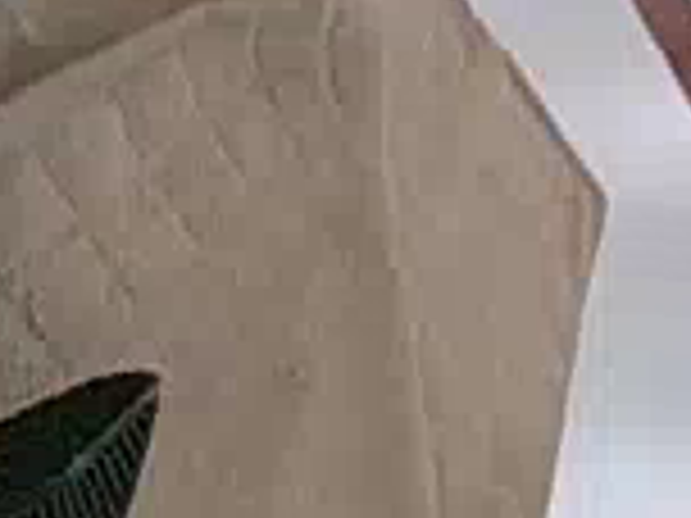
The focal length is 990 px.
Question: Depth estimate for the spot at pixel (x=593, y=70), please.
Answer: About 595mm.

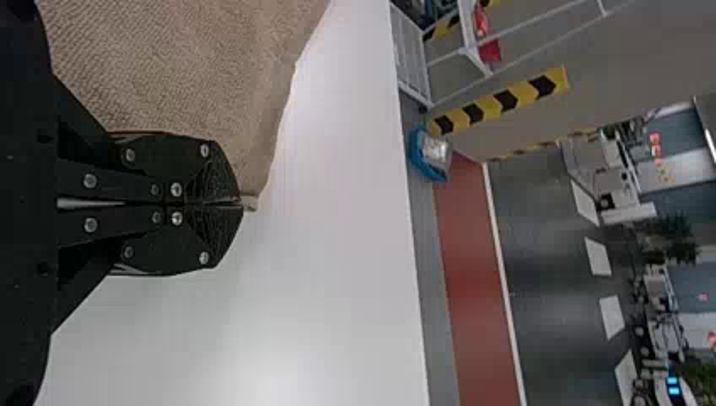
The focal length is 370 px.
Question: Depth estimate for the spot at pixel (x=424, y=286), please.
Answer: About 1970mm.

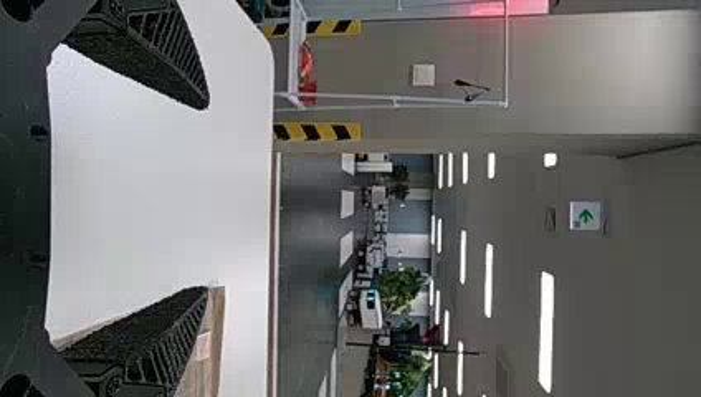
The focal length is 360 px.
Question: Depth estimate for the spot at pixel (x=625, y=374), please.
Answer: About 2597mm.

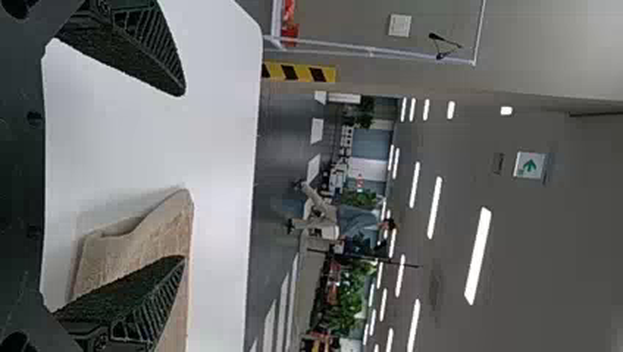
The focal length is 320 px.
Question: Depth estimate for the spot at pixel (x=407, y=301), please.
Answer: About 7742mm.

